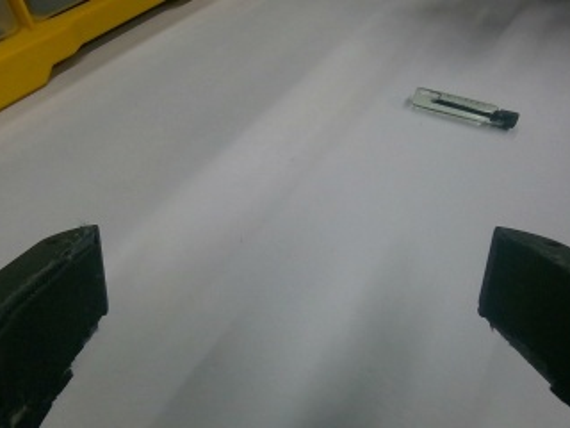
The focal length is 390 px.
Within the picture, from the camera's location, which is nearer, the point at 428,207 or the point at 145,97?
the point at 428,207

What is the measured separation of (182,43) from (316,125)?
11.2cm

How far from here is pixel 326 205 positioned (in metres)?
0.173

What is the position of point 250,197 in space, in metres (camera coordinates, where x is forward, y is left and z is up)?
(0.173, 0.016, 0.008)

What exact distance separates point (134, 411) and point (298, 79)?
18.7cm

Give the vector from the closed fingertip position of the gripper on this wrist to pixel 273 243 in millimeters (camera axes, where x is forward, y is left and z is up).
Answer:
(45, 7, -5)

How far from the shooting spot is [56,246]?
0.249 feet

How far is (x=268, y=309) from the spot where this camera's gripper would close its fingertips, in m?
0.040

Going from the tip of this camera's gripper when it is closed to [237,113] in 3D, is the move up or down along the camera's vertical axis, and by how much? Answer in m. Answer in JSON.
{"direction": "up", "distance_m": 0.062}

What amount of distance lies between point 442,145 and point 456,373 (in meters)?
0.113

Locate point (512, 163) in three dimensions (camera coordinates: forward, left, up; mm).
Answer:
(195, -110, 25)

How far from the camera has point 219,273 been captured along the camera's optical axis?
5.87 inches

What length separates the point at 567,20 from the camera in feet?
0.934

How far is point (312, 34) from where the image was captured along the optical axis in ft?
0.847

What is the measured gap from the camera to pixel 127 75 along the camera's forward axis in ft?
0.727

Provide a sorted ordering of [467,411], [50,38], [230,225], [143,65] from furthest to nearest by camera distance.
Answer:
[143,65] > [50,38] > [230,225] > [467,411]

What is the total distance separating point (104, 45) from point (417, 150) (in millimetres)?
202

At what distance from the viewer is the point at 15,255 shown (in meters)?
0.147

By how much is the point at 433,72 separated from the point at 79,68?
21.4cm

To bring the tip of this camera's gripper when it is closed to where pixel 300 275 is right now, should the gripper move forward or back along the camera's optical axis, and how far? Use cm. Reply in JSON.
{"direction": "forward", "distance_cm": 3.7}

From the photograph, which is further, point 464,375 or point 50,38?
point 50,38

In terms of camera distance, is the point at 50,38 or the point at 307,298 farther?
the point at 50,38

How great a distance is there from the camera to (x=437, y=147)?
199 mm

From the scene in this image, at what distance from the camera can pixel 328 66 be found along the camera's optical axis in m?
0.237

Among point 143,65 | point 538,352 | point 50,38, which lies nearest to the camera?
point 538,352

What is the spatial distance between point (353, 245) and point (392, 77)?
124 mm

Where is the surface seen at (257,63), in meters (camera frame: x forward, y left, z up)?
(0.236, 0.017, 0.092)
